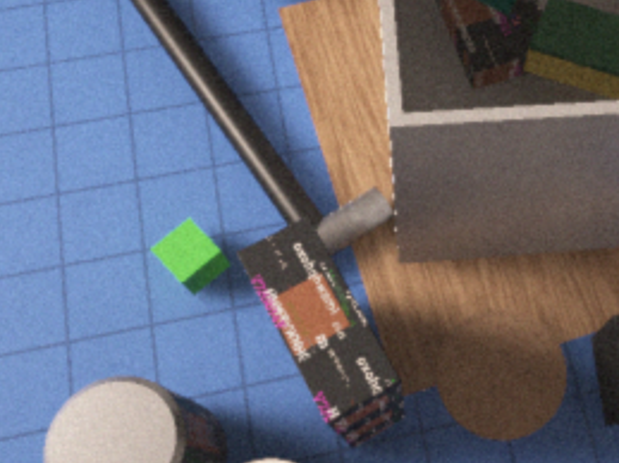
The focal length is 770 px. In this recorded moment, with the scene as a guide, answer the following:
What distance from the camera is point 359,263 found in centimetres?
57.6

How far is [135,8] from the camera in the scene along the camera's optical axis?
67.5 cm

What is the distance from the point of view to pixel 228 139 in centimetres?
60.6

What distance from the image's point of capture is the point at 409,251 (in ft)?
1.79

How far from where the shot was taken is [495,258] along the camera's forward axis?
56.3 centimetres

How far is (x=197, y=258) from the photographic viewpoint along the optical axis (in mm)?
558

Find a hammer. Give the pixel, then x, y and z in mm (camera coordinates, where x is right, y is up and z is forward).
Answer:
(242,122), at (-46, 81, 598)

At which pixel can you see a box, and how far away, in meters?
[488, 32], 0.594 meters

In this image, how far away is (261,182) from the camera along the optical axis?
1.923 ft

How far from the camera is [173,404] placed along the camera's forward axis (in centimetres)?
45.1
